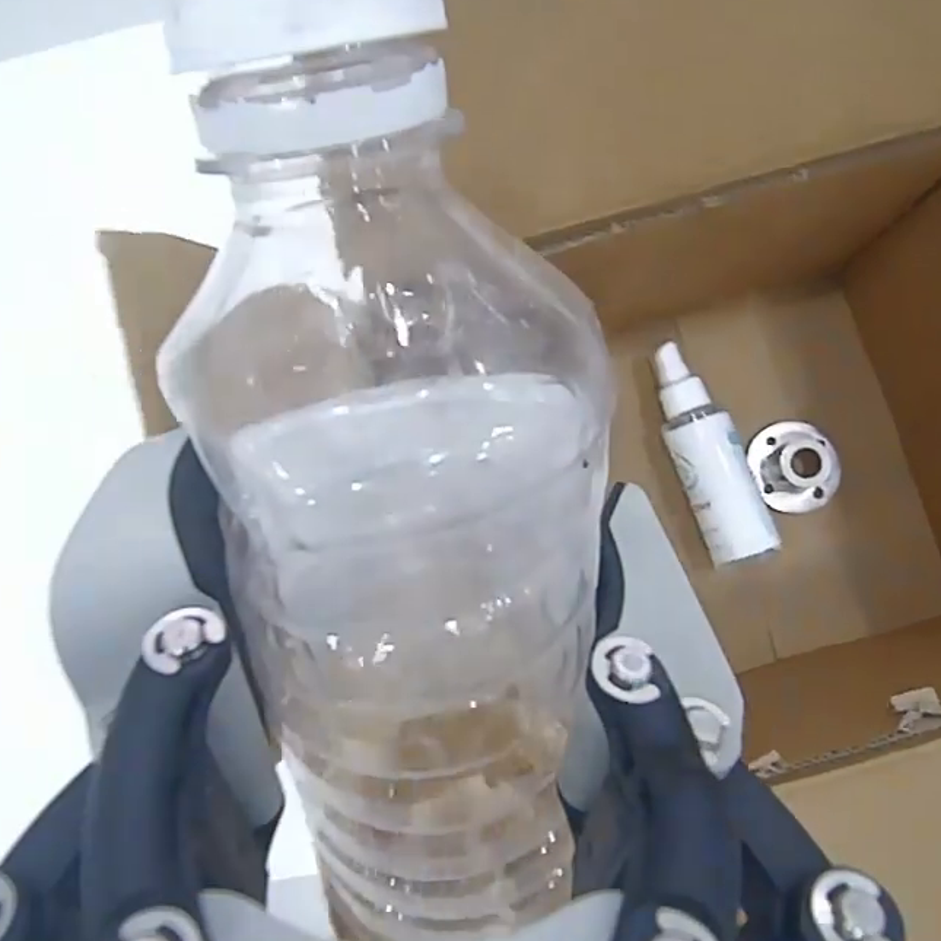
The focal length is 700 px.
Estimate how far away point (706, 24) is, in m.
0.244
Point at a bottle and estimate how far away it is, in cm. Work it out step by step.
Location: (701, 435)
Endpoints: (663, 343), (749, 558)
Apparent span = √((749 - 663)² + (558 - 343)²) = 232 px
True span ≈ 13.6 cm
Distance = focal length · true span / apparent span = 700 · 13.6 / 232 = 41.0 cm
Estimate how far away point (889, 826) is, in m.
0.234
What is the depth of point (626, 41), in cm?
24.3
